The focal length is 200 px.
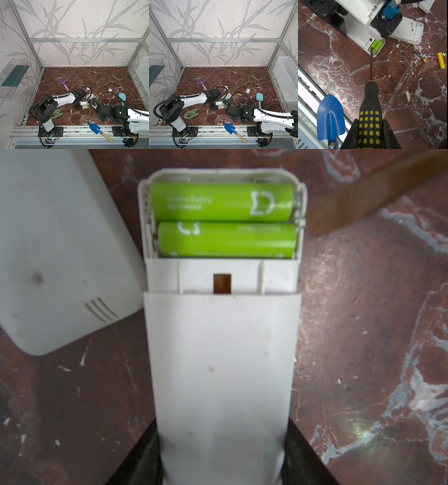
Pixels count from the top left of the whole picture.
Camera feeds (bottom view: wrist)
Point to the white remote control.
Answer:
(221,369)

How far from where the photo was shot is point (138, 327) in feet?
0.276

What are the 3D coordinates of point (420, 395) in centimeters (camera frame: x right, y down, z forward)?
(9.2, 3.4, 9.1)

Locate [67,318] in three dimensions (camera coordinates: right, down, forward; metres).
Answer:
(-0.053, 0.000, 0.066)

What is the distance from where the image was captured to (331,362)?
87mm

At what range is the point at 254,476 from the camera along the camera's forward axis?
0.081 meters

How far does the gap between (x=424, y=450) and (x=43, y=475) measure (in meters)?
0.204

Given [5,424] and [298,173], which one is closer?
[298,173]

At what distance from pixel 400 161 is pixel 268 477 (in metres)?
0.121

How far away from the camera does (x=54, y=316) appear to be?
0.066m

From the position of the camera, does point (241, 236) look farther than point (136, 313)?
No

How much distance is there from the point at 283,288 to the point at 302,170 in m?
0.040

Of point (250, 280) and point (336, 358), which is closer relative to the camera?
point (250, 280)

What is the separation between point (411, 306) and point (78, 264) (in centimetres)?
12.4

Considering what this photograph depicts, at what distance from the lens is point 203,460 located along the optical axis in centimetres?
7.9

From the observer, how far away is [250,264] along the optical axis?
6.1 centimetres

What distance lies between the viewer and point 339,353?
86 mm

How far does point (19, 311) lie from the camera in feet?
0.214
